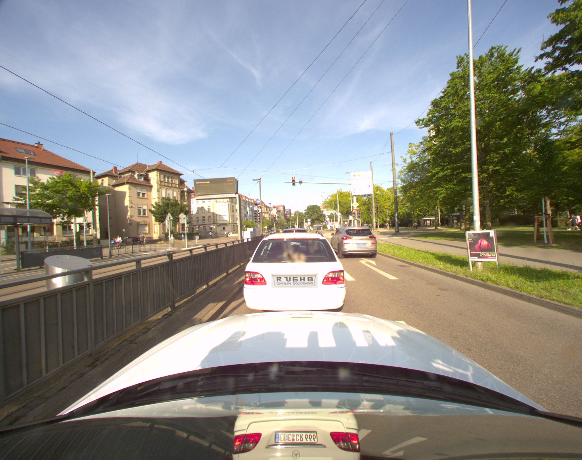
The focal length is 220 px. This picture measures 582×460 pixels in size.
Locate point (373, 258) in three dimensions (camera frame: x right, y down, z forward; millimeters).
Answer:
(3940, 1451, 10911)

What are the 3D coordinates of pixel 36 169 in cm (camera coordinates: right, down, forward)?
(-3891, -871, 3271)

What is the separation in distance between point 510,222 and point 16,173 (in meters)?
88.6

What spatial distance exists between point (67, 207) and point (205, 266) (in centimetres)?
3622

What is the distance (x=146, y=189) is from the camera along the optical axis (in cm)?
4722

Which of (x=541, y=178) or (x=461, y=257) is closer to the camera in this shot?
(x=461, y=257)

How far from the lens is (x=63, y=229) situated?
36.0 meters

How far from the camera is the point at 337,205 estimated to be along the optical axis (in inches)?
3033

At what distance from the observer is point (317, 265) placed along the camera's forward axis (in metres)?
3.40

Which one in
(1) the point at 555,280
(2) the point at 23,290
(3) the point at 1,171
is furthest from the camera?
(3) the point at 1,171

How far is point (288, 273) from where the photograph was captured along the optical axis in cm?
347

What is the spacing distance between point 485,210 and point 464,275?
12345 mm

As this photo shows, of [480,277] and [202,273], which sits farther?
[480,277]

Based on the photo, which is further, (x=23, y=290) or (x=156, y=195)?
(x=156, y=195)

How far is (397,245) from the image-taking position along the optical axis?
13699mm

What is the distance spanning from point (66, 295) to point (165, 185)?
49.7m

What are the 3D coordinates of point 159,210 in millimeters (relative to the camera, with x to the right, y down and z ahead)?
(-25173, -3340, 40333)

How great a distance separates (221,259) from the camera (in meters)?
6.05

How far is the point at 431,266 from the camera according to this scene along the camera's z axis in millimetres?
7735

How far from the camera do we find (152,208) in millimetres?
47719

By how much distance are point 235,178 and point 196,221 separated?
77.9m

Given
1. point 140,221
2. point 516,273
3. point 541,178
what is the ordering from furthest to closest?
point 140,221
point 541,178
point 516,273

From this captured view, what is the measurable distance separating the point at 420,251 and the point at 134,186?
174 ft
